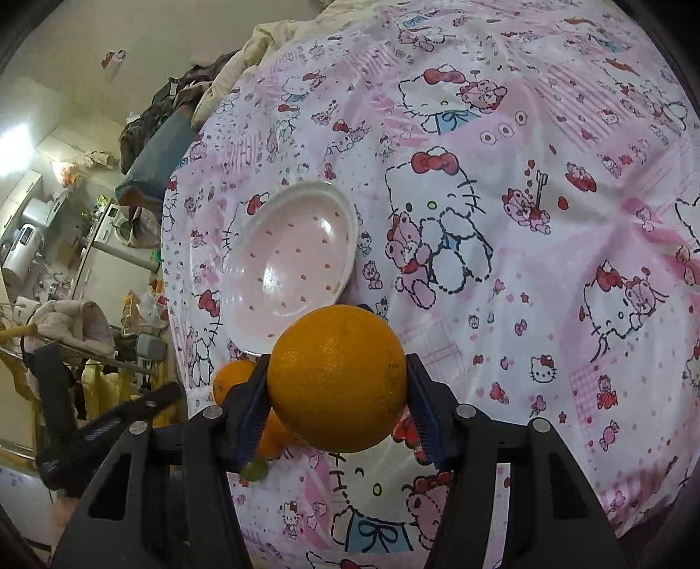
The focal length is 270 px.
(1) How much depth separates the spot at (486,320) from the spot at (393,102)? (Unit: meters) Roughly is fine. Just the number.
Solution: 0.12
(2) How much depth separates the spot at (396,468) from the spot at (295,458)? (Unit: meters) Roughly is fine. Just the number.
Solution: 0.06
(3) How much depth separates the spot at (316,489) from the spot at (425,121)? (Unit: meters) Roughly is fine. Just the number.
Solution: 0.06
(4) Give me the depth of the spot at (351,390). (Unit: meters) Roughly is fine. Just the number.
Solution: 0.09
